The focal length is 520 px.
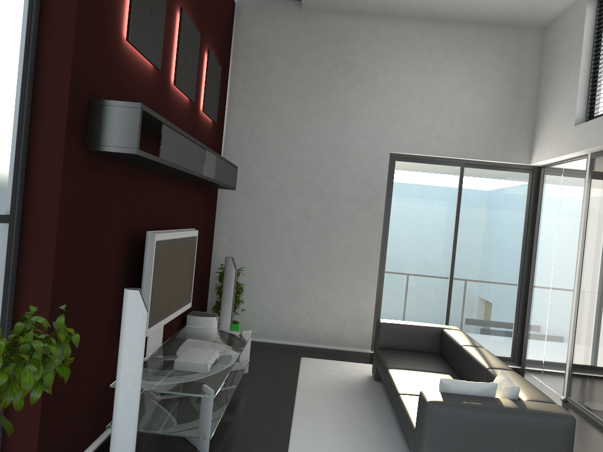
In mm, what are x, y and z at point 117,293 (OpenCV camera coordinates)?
(-1329, 487, 3770)

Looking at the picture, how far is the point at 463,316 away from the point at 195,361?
425cm

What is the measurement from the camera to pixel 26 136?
9.17 feet

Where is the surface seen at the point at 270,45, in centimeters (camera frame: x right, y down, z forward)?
(-41, -242, 701)

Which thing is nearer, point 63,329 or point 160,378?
point 63,329

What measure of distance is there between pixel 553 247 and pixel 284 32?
174 inches

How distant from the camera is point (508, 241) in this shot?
705 centimetres

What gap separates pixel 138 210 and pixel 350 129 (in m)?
3.69

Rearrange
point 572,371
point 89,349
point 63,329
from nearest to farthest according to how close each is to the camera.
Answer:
point 63,329 < point 89,349 < point 572,371

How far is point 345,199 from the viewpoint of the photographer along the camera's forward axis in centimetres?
699

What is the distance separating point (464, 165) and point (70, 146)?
5449mm

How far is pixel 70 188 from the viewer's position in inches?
115

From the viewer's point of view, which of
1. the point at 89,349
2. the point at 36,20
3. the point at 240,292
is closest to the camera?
the point at 36,20

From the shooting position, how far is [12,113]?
105 inches

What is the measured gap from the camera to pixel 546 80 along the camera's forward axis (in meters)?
6.63

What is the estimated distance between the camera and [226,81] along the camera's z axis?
6910mm

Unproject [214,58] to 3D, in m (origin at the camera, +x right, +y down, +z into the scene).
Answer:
(-0.98, -1.88, 5.87)

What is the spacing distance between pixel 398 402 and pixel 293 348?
9.52 ft

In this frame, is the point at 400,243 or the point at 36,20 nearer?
the point at 36,20

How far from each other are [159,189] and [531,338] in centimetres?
506

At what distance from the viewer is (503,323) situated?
23.2ft

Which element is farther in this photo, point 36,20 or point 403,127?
point 403,127

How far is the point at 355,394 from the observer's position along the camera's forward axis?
5.19 m
